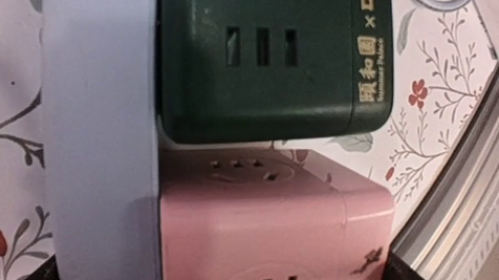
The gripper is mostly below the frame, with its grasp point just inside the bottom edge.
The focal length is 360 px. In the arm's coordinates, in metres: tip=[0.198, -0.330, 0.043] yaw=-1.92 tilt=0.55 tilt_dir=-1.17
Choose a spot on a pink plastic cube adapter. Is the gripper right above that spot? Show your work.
Pink plastic cube adapter: pixel (274, 248)
Going straight down, the gripper lands at: (222, 278)
Offset right in the picture: about 0.004 m
Offset up in the picture: about 0.019 m
Picture right, in the arm's axes = (cos(yaw), sin(yaw)) = (cos(-1.92), sin(-1.92)) = (-0.342, -0.940)
Picture up, in the arm's axes = (-sin(yaw), cos(yaw)) = (0.940, -0.342)
Move = offset right * picture right + offset up * picture up = 0.004 * (-0.342, -0.940) + 0.019 * (0.940, -0.342) = (0.016, -0.010) m
New position = tip + move = (0.198, -0.330) + (0.016, -0.010) = (0.214, -0.340) m
Distance to move = sqrt(0.016^2 + (-0.010)^2) = 0.019 m
Lined up (within 0.02 m)? 0.019 < 0.02, so yes
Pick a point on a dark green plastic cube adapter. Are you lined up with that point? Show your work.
Dark green plastic cube adapter: pixel (277, 6)
Going straight down, the gripper lands at: (222, 278)
Offset right in the picture: about 0.004 m
Offset up in the picture: about 0.072 m
Picture right, in the arm's axes = (cos(yaw), sin(yaw)) = (cos(-1.92), sin(-1.92)) = (-0.342, -0.940)
Picture up, in the arm's axes = (-sin(yaw), cos(yaw)) = (0.940, -0.342)
Move = offset right * picture right + offset up * picture up = 0.004 * (-0.342, -0.940) + 0.072 * (0.940, -0.342) = (0.066, -0.028) m
New position = tip + move = (0.198, -0.330) + (0.066, -0.028) = (0.264, -0.358) m
Distance to move = sqrt(0.066^2 + (-0.028)^2) = 0.072 m
Lined up (within 0.02 m)? 0.072 >= 0.02, so no
